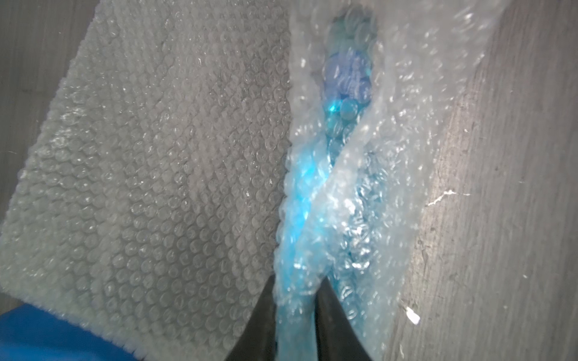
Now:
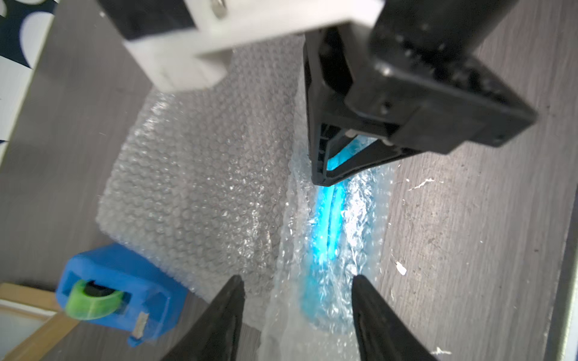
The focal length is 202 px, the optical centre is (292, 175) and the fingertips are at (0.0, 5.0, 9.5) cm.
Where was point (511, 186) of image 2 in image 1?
[568, 195]
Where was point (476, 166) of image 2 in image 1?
[517, 169]
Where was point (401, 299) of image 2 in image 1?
[414, 355]
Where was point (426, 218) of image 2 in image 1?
[445, 247]
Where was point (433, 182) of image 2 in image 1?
[454, 195]
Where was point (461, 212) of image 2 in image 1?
[495, 235]
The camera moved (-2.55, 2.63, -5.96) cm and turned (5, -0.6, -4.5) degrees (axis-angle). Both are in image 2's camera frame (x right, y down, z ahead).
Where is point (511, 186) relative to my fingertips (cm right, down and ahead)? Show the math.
Match in image 1: (568, 195)
Lens distortion: small
Without the rotation = (568, 195) rotated by (-5, 0.6, 4.5) degrees = (576, 236)
Parallax in x = 576 - 511 = 65 px
Pixels from centre = 576 - 292 = 284 px
Depth = (focal length × move right - pixels from centre × move ahead) / parallax = (202 × (-2.55) - 284 × (-5.96)) / 65 = (-515.1 - (-1692.64)) / 65 = 1177.54 / 65 = 18.1 cm
Right of the camera = (x - centre x) × depth / focal length = (511 - 292) × 18.1 / 202 = 19.6 cm
Down from the camera = (y - centre y) × depth / focal length = (186 - 175) × 18.1 / 202 = 1.0 cm
Offset = (right, down, depth) - fingertips = (19.6, 1.0, 18.1) - (0.0, 5.0, 9.5) = (19.6, -4.0, 8.6) cm
Between the fingers? no
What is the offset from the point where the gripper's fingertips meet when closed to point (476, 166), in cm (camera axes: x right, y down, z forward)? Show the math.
Match in image 1: (517, 169)
Lens distortion: small
Without the rotation = (517, 169) rotated by (-5, 0.6, 4.5) degrees = (522, 205)
Parallax in x = 522 - 476 = 46 px
Pixels from centre = 522 - 292 = 230 px
Depth = (focal length × move right - pixels from centre × move ahead) / parallax = (202 × (-2.55) - 230 × (-5.96)) / 46 = (-515.1 - (-1370.8)) / 46 = 855.7 / 46 = 18.6 cm
Right of the camera = (x - centre x) × depth / focal length = (476 - 292) × 18.6 / 202 = 16.9 cm
Down from the camera = (y - centre y) × depth / focal length = (166 - 175) × 18.6 / 202 = -0.8 cm
Offset = (right, down, depth) - fingertips = (16.9, -0.8, 18.6) - (0.0, 5.0, 9.5) = (16.9, -5.8, 9.1) cm
Between the fingers? no
